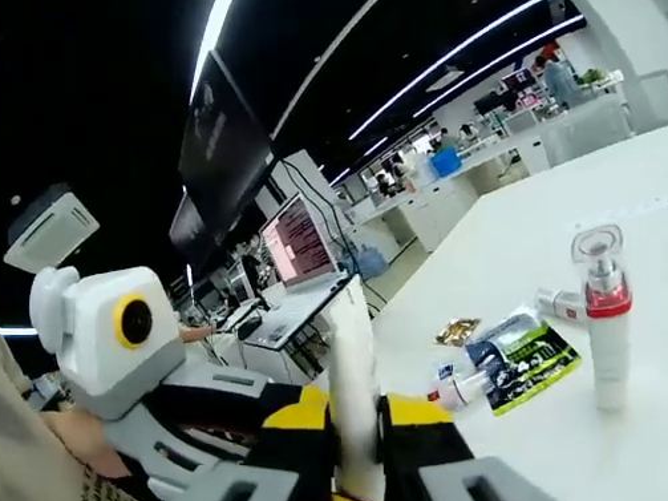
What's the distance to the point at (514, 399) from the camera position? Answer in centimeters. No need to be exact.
Depth: 22 centimeters.
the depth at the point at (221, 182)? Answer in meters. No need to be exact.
It's about 0.72 meters away.
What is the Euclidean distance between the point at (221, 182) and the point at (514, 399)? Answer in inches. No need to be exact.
approx 31 inches
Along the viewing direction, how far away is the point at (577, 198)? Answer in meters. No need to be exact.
The point at (577, 198) sits about 0.48 meters away.
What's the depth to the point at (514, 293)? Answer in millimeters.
Around 386 millimeters.
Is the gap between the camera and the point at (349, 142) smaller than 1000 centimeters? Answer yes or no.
yes
